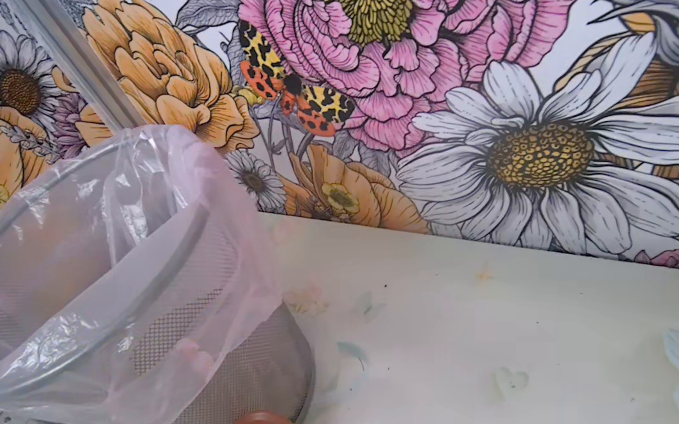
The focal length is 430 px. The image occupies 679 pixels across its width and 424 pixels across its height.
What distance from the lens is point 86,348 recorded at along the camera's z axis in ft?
0.853

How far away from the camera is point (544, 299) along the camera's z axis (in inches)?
19.18

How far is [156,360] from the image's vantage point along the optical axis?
293 mm

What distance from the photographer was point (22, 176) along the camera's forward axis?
2.065 feet

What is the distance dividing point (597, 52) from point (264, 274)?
0.324 metres

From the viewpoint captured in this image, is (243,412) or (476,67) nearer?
(243,412)

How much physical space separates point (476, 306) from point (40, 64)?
674mm

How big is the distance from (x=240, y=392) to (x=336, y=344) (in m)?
0.175

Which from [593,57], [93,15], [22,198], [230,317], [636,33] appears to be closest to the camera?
[230,317]

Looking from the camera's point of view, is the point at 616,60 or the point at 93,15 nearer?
the point at 616,60

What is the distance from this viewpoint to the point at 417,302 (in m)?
0.540

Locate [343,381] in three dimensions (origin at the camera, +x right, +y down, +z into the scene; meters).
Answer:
(0.004, 0.195, 0.498)

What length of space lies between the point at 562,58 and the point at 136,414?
1.422 ft

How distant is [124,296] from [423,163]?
1.228ft

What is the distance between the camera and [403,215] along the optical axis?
2.046 feet

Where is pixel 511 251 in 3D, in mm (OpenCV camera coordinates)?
(217, 51, 545)

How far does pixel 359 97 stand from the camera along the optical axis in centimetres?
52.1

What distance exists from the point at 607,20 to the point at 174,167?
0.369m

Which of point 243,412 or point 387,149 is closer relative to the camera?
point 243,412

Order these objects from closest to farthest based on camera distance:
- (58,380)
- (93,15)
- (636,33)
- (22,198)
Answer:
(58,380), (636,33), (22,198), (93,15)

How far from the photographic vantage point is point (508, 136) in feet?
1.527

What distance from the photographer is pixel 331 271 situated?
624mm

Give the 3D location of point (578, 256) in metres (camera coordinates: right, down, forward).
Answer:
(0.284, 0.053, 0.510)
